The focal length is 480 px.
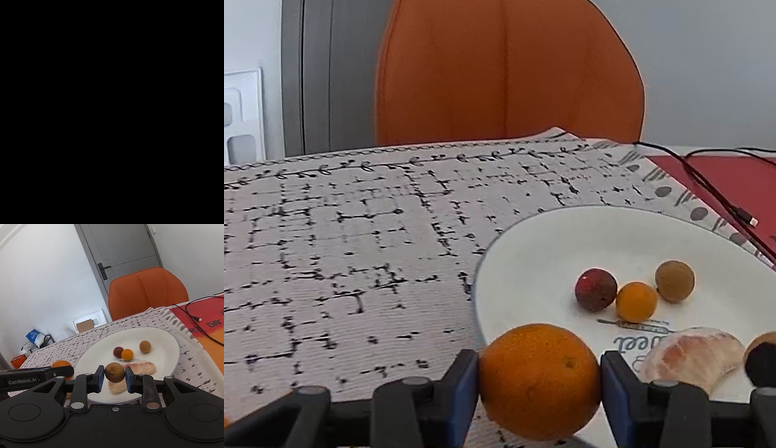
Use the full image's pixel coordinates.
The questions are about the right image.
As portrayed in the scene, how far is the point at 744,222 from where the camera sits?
0.426m

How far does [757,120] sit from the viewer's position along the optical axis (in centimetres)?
87.5

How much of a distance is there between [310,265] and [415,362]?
10.4cm

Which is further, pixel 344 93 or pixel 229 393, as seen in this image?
pixel 344 93

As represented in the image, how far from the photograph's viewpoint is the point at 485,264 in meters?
0.248

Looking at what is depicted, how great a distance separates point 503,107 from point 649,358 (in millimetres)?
604

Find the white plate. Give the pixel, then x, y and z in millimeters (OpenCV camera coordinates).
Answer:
(521, 262), at (12, 22, 272)

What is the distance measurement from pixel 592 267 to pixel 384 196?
167mm

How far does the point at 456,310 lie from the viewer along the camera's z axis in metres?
0.271

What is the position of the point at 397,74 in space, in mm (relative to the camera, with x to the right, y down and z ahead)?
(-137, -198, 597)

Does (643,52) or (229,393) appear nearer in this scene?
(229,393)

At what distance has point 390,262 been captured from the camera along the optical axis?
0.972ft

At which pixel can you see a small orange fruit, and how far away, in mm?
[636,302], 263 mm

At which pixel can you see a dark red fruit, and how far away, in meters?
(595, 288), 0.268 meters

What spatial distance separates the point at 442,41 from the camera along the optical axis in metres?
0.650

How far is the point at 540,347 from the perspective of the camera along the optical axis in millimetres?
130

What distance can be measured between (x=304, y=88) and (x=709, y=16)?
124.8cm

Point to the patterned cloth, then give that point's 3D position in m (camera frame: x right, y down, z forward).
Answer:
(228, 283), at (-0.170, 0.034, 0.259)

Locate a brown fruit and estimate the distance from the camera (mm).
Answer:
(674, 280), 286 mm

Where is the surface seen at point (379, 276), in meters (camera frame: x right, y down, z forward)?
(-0.074, 0.031, 0.284)

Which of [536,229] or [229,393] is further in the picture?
[536,229]

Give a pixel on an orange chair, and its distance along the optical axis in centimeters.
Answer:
[509, 58], 75.2 centimeters

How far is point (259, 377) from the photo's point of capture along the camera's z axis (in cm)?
20.7
